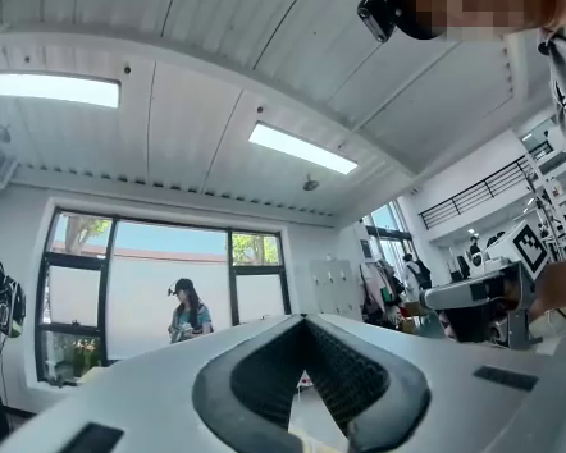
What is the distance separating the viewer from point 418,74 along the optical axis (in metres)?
1.208

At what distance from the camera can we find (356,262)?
3933mm

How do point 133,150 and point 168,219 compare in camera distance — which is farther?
point 168,219

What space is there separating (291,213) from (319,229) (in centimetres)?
73.1

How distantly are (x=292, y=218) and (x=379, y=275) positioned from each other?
6.695 feet

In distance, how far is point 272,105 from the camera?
61.60 inches

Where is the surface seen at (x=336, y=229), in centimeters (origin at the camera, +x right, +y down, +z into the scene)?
(113.6, 7.2, 402.5)

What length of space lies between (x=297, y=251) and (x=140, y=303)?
247.1 cm

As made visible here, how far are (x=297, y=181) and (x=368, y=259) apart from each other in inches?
106.82

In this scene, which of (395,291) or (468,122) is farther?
(395,291)

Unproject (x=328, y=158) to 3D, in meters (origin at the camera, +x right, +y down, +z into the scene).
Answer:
(0.440, -0.674, 1.786)

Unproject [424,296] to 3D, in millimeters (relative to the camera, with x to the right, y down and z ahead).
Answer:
(176, 90, 200)

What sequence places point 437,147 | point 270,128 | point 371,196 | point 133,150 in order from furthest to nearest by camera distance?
point 371,196 → point 437,147 → point 133,150 → point 270,128

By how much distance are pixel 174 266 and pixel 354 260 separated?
3.348 m

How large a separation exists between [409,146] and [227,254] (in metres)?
3.075

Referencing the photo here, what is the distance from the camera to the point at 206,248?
2.896m

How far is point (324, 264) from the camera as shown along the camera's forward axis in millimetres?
2872

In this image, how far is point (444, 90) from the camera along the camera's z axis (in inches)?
52.49

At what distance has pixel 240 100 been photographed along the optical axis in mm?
1485

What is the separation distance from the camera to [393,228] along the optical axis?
6.138m

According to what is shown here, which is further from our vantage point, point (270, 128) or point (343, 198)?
point (343, 198)

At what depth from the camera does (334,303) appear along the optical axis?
2.677m

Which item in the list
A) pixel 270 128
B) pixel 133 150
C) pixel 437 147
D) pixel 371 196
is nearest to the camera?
pixel 270 128
